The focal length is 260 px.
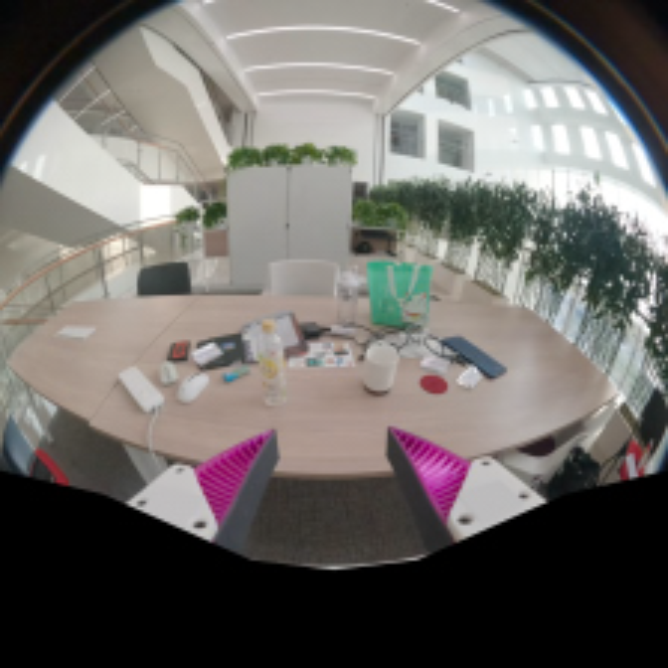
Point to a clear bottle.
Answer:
[272, 362]

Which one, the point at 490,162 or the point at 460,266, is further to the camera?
the point at 490,162

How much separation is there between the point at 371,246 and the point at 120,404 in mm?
3459

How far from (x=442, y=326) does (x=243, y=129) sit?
897.5 centimetres

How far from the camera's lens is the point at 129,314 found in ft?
3.622

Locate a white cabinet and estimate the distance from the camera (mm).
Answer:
(290, 210), 3001 mm

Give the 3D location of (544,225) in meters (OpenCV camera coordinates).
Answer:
(2.341, -1.201, 1.969)

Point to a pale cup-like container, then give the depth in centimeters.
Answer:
(380,368), 65.2 centimeters

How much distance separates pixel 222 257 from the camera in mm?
3329

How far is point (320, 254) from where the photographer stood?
3.261 meters

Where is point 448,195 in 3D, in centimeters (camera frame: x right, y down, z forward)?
(186.7, -224.3, 352.9)

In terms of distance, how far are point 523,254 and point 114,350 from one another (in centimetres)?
371.6

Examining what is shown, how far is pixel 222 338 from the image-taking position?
2.995 ft

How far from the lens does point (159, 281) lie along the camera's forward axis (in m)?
1.588

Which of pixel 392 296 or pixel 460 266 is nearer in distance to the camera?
pixel 392 296

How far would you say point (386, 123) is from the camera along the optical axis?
5.852 metres

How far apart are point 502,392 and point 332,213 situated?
2.960 m

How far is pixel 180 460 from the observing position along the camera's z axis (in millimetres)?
451

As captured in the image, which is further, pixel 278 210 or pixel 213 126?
pixel 213 126

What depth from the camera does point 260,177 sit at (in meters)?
2.755
